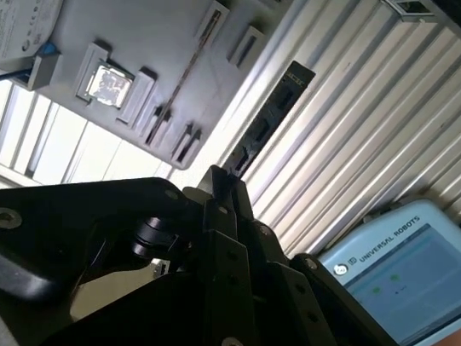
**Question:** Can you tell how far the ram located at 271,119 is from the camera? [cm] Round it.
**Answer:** 14

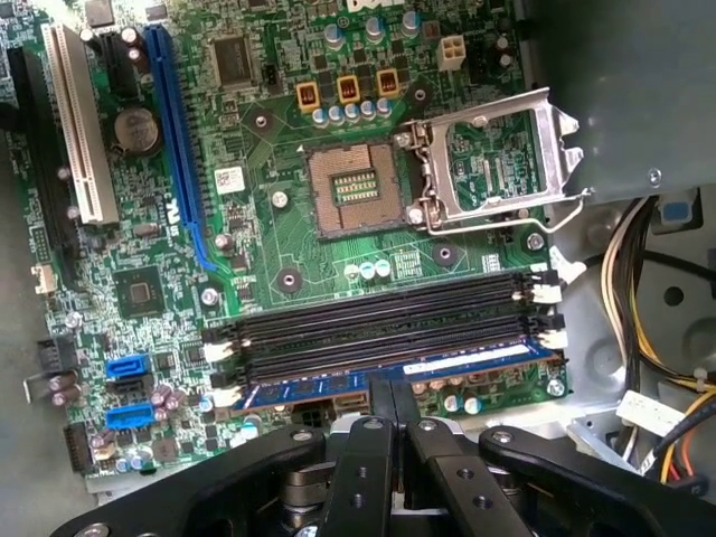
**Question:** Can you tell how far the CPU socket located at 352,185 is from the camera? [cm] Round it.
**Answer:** 21

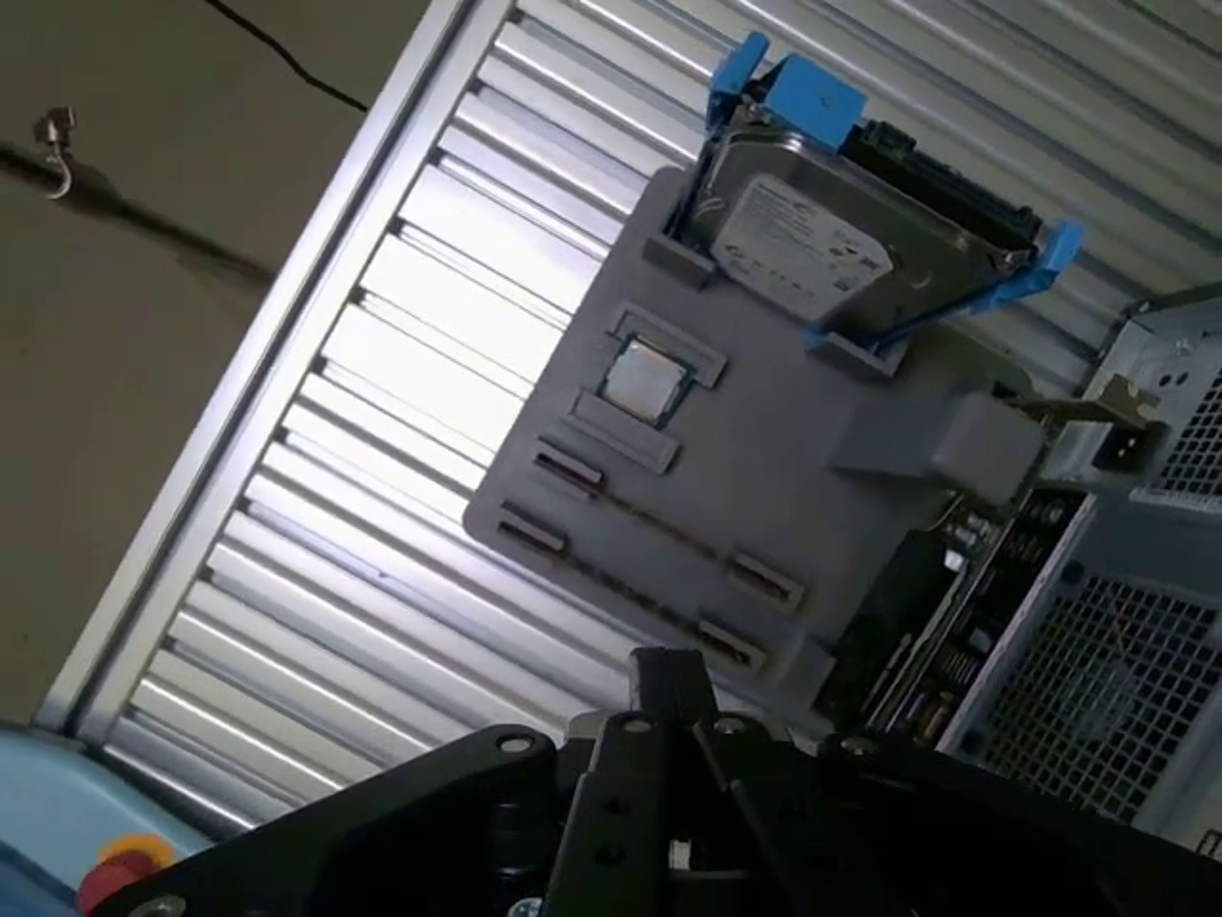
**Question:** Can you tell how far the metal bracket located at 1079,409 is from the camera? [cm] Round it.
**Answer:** 27

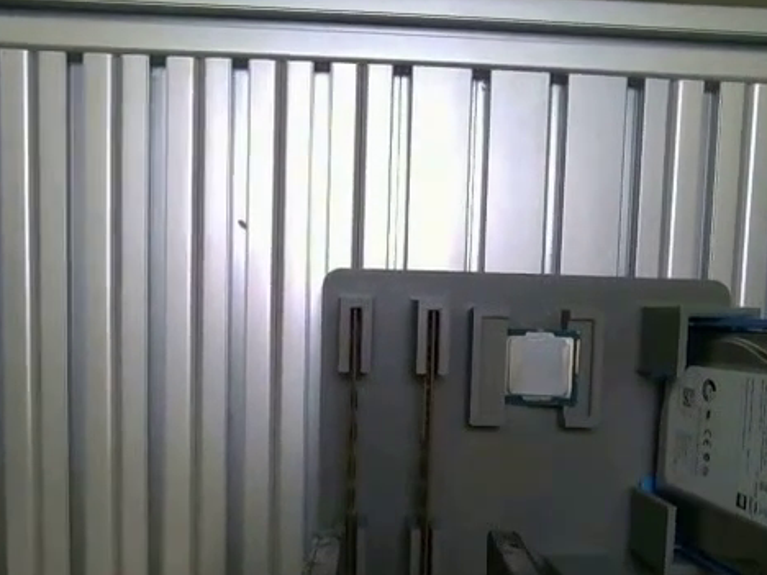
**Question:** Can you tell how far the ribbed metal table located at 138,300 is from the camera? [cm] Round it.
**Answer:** 32

